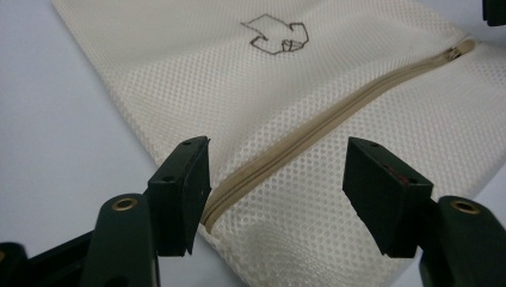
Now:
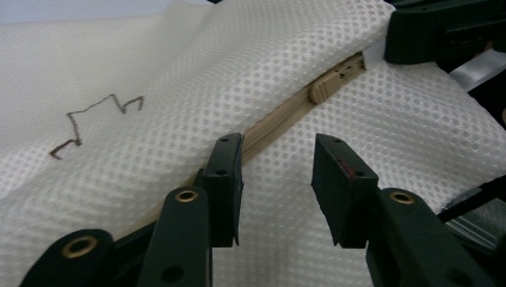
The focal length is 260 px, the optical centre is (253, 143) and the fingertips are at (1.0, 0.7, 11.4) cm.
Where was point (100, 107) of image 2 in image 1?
[265, 21]
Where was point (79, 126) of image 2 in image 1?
[257, 30]
